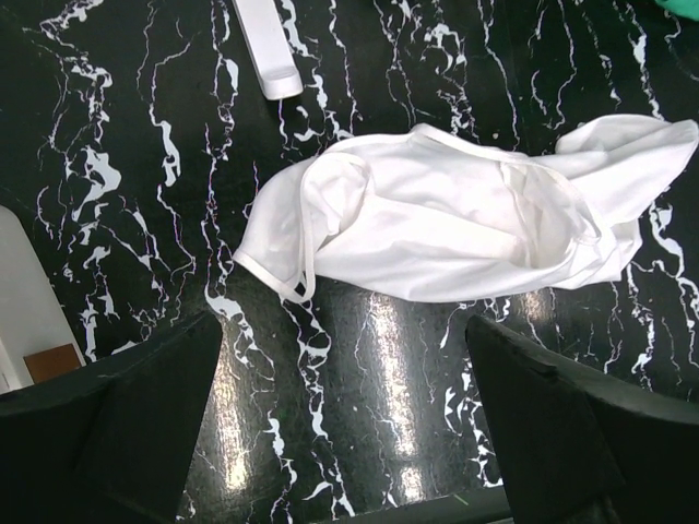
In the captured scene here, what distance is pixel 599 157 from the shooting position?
0.340m

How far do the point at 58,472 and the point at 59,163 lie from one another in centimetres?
32.8

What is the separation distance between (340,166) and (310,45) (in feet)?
0.369

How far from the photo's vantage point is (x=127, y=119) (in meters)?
0.331

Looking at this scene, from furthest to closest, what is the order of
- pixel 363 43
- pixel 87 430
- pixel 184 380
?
pixel 363 43
pixel 184 380
pixel 87 430

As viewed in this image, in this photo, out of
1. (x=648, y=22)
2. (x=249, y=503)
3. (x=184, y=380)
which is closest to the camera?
(x=184, y=380)

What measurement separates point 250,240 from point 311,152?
9.0cm

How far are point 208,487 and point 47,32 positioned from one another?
1.223ft

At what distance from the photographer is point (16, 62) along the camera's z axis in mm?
325

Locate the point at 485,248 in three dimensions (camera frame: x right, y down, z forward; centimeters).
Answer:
(10.6, -1.4, 33.6)

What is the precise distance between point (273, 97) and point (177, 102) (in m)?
0.080

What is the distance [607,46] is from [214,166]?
369 millimetres

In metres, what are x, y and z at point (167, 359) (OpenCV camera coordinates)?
(-0.047, 0.024, 0.109)

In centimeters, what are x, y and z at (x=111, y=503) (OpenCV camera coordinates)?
(-4.8, 4.8, 8.5)

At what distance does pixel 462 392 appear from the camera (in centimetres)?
34.6

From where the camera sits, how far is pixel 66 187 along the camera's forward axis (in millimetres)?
322

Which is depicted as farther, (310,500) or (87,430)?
(310,500)

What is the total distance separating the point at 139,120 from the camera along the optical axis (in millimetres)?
332

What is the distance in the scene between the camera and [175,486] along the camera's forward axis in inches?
4.48

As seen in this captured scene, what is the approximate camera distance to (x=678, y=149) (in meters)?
0.337

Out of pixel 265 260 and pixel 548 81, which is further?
pixel 548 81

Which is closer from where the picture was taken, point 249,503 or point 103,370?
point 103,370

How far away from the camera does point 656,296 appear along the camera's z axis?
372mm
